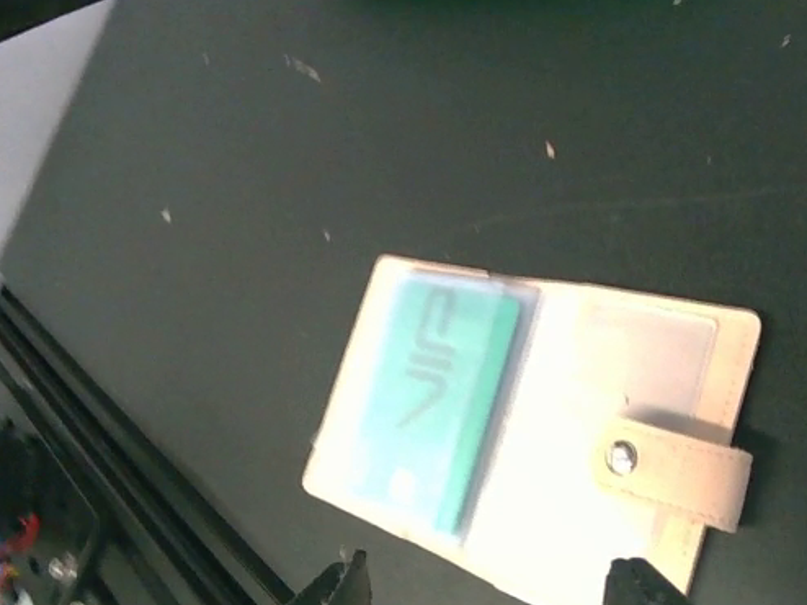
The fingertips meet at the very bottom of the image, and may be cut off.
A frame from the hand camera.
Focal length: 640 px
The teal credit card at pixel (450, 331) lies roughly 15.3 centimetres from the fingertips.
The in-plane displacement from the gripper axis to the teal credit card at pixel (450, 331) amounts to 1.3 centimetres to the left and 2.1 centimetres down.
